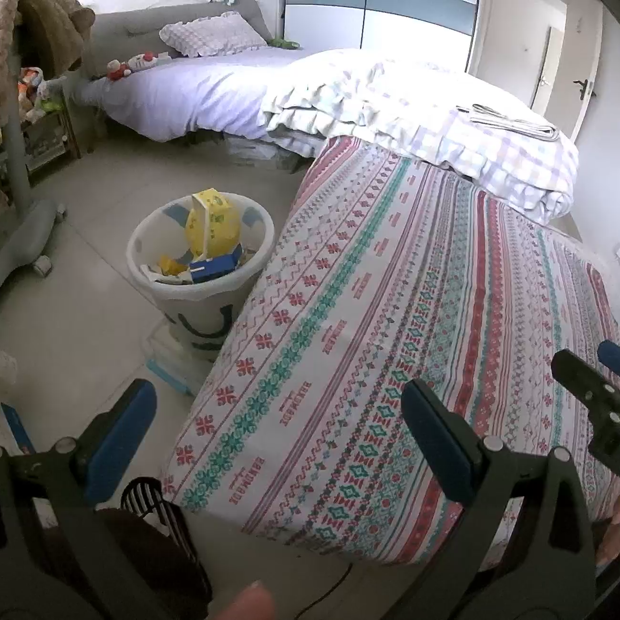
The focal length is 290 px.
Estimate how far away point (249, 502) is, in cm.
16.6
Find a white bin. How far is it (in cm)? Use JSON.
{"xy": [201, 313], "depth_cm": 32.8}
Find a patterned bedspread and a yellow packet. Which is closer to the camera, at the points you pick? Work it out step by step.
Patterned bedspread: pixel (399, 272), depth: about 30.4 cm
Yellow packet: pixel (214, 210), depth: about 35.8 cm
Compare the depths: 30.4 < 35.8
Closer to the camera: patterned bedspread
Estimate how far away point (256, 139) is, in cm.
92.0
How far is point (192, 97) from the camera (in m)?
0.734
